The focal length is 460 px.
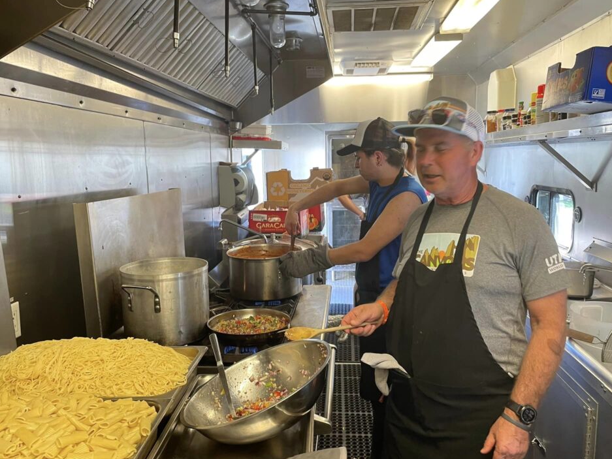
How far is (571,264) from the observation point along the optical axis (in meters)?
2.72

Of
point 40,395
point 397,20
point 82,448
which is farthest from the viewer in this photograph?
point 397,20

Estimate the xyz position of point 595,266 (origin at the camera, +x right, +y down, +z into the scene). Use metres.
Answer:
(1.49, 0.19, 2.36)

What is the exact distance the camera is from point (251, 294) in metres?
2.51

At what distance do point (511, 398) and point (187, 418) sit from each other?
3.25 feet

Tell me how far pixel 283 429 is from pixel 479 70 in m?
4.65

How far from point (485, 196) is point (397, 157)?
3.17ft

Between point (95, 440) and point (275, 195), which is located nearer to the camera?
point (95, 440)

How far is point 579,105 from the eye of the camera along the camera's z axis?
83.2 inches

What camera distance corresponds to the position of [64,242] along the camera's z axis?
73.7 inches

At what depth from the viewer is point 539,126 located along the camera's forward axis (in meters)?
2.64

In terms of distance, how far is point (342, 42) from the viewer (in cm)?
375

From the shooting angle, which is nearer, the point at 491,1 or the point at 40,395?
the point at 40,395

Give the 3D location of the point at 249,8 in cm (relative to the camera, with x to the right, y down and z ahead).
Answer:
(-33, -128, 268)

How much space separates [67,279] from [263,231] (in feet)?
6.99

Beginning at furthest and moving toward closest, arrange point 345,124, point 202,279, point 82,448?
1. point 345,124
2. point 202,279
3. point 82,448

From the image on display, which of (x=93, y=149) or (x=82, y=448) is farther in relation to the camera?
(x=93, y=149)

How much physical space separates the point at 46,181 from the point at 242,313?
1001mm

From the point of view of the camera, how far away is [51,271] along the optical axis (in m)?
1.79

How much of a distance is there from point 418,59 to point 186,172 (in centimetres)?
243

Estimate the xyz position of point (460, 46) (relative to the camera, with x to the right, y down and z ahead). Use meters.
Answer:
(1.27, -1.52, 3.82)

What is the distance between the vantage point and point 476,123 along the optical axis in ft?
5.32

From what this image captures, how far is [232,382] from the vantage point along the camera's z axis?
1.51 meters
